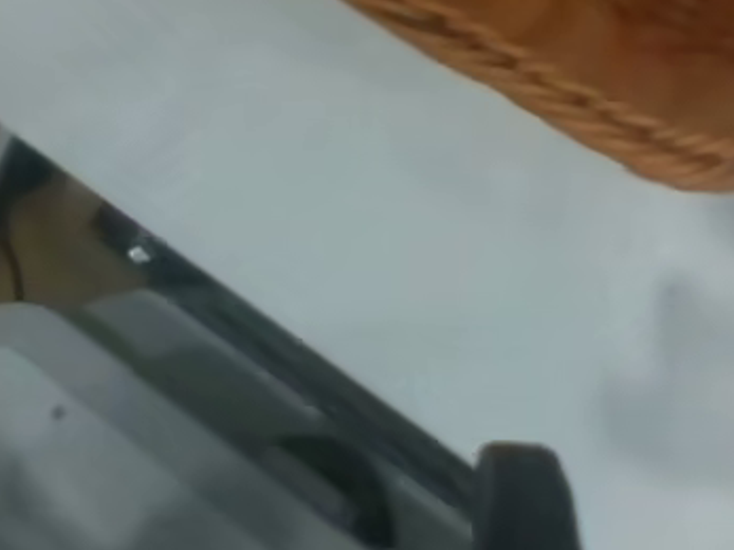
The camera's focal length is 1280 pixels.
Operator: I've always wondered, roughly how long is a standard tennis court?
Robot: A standard tennis court is about 23.8 metres (78 feet) long.
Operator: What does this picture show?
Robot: It is a blurry, tilted close-up of a whitish surface with an orange-brown woven rim at the top right and grey and dark shapes beyond its edge at the lower left.
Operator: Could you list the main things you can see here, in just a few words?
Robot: woven basket edge, pale surface, grey object, dark gripper tip
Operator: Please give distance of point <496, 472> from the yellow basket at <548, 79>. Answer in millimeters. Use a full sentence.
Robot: Taking depth into account, point <496, 472> and the yellow basket at <548, 79> are 232mm apart.
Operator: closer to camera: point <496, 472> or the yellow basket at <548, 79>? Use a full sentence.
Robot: Of point <496, 472> and the yellow basket at <548, 79>, the one in front from the camera's view is point <496, 472>.
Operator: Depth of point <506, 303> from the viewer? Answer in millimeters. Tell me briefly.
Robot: In camera coordinates, point <506, 303> has a depth of 433mm.
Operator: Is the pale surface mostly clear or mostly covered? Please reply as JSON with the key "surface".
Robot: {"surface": "mostly clear"}
